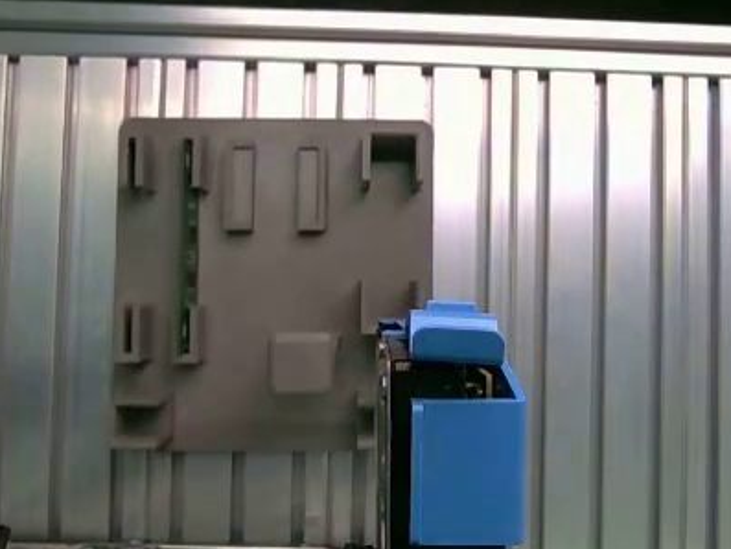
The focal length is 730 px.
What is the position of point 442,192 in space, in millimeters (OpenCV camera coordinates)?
(52, -55, 489)

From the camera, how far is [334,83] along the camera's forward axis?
1.605 ft

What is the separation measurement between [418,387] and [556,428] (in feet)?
1.258

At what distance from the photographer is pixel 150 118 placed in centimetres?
48.0

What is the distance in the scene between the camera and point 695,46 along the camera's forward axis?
0.492 meters

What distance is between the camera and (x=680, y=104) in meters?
0.491

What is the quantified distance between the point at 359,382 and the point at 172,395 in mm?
121

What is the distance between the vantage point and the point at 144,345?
1.523 ft

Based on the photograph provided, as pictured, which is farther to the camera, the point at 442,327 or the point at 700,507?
the point at 700,507

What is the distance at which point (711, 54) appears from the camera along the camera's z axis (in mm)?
496

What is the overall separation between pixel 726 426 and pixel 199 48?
43.8 cm

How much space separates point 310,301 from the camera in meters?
0.478

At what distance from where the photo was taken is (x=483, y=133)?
492 mm

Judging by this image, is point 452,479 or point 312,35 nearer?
point 452,479

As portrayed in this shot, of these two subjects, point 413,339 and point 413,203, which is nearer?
point 413,339

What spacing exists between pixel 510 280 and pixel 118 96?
0.290 meters

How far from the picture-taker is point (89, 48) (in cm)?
49.0

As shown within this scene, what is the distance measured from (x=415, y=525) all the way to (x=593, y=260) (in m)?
0.401

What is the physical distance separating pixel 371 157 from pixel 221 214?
0.341ft

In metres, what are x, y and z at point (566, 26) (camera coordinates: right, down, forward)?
(0.137, -0.170, 0.490)

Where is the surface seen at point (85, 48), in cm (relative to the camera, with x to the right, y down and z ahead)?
(-18.7, -15.1, 49.0)
